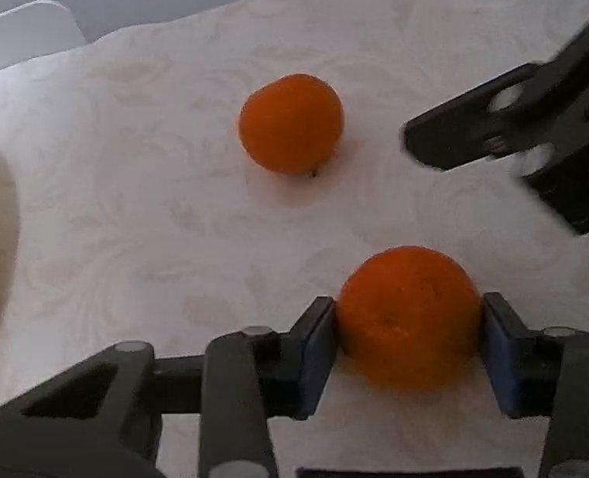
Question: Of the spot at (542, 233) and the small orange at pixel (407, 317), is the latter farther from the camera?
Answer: No.

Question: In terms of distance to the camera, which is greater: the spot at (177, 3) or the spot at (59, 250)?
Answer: The spot at (177, 3).

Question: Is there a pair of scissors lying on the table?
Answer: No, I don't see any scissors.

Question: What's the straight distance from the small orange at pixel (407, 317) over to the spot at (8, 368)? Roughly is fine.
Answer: About 14 cm.

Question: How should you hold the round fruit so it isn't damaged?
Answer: Gently, without squeezing hard.

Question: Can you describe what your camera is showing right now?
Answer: Two orange citrus-like fruits are on a pale patterned surface, with the nearer one between dark gripper fingers and another dark mechanical part at the right edge.

